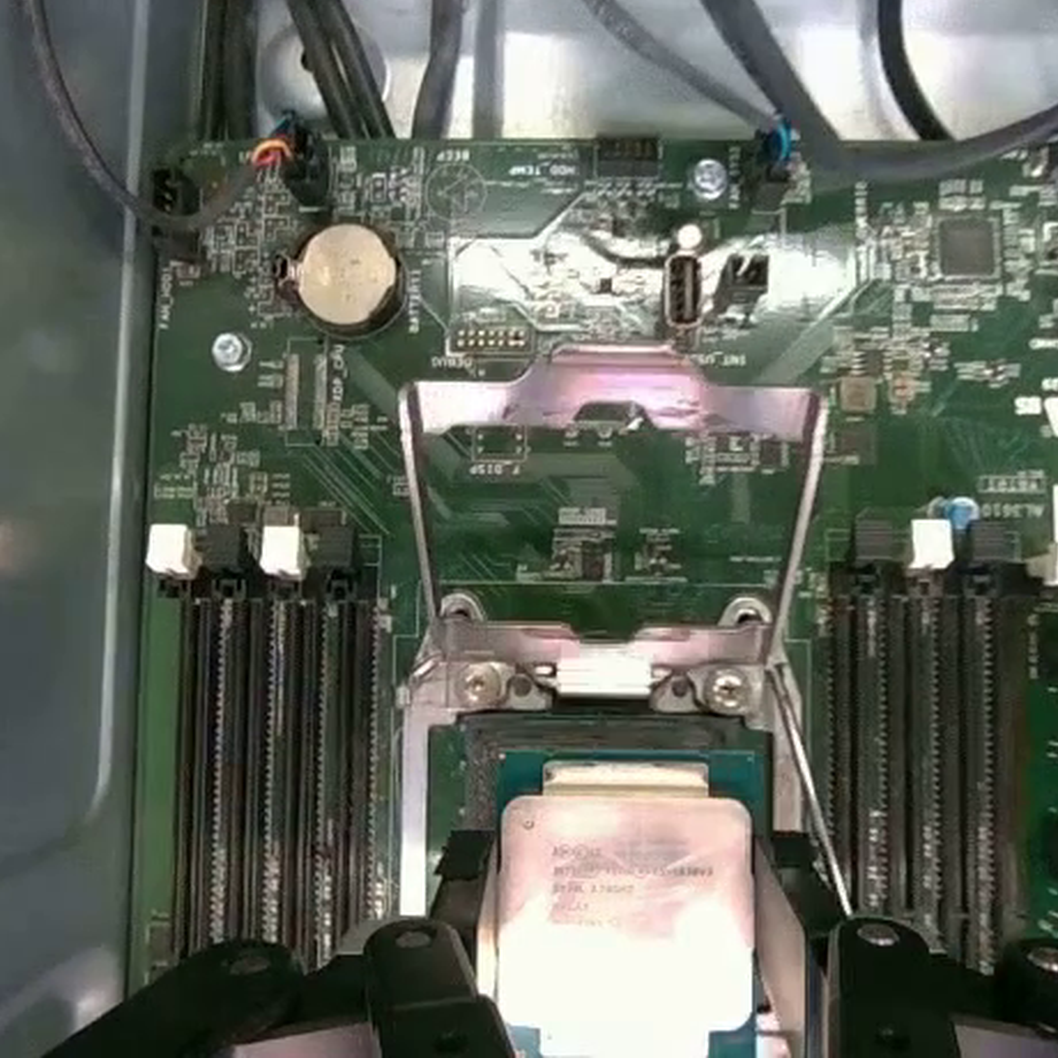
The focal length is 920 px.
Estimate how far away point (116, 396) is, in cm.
17.4
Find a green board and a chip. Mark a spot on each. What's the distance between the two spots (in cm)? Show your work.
Green board: pixel (918, 304), depth ≈ 18.0 cm
Chip: pixel (964, 240), depth ≈ 18.0 cm
Gap across the image ≈ 1.6 cm
Depth gap = 18.0 - 18.0 = 0.0 cm
Total distance = sqrt(gap across the image^2 + depth gap^2) = sqrt(1.6^2 + 0.0^2) = 1.6 cm
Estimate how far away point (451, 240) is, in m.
0.18
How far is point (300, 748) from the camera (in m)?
0.17
